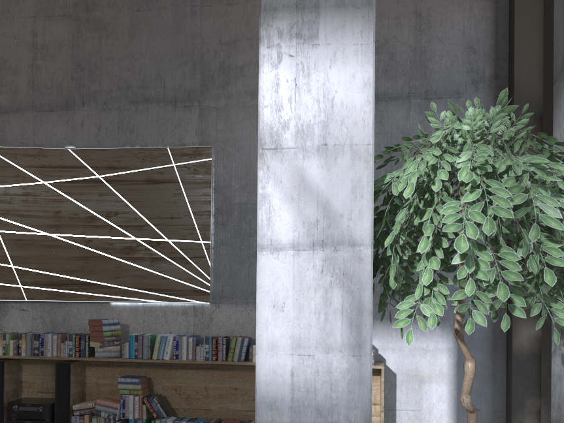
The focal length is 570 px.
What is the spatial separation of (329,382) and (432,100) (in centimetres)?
405

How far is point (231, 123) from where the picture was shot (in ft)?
18.6

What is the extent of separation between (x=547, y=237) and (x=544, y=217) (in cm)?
13

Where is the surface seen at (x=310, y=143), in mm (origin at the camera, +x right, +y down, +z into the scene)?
(98, -235, 2048)

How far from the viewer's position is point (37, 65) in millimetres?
6042

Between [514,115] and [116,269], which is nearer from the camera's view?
[514,115]

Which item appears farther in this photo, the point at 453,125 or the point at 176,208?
the point at 176,208

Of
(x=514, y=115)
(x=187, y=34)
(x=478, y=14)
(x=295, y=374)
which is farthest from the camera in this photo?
(x=187, y=34)

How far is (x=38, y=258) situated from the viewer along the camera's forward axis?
222 inches

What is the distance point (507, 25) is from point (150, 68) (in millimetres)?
3375

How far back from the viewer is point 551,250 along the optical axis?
186 cm

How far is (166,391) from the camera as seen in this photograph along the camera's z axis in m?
5.40

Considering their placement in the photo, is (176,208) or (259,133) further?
(176,208)

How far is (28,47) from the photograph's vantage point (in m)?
6.08

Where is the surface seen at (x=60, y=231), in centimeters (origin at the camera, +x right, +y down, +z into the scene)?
(-218, 20, 568)

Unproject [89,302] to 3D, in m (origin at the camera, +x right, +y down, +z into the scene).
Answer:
(-1.92, 0.90, 5.64)

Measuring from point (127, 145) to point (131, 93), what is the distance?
51 centimetres

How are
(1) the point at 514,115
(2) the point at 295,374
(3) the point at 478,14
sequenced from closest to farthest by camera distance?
(2) the point at 295,374
(1) the point at 514,115
(3) the point at 478,14

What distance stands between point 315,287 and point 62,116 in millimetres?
4740

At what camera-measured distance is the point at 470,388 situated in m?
2.09

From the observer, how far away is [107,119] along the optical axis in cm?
586

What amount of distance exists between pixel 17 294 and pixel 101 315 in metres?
0.88

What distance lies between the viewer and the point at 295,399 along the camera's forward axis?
193cm
